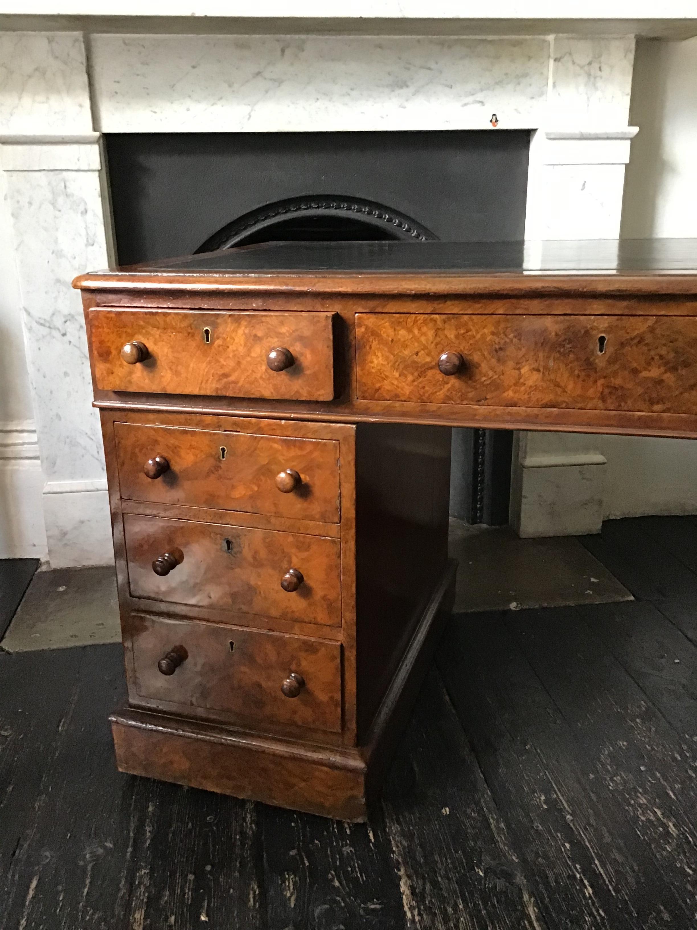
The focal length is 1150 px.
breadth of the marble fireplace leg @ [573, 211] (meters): 0.20
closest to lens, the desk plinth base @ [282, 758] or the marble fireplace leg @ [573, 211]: desk plinth base
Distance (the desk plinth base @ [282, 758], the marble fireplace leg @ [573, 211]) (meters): 1.39
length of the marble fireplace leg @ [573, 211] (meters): 1.10
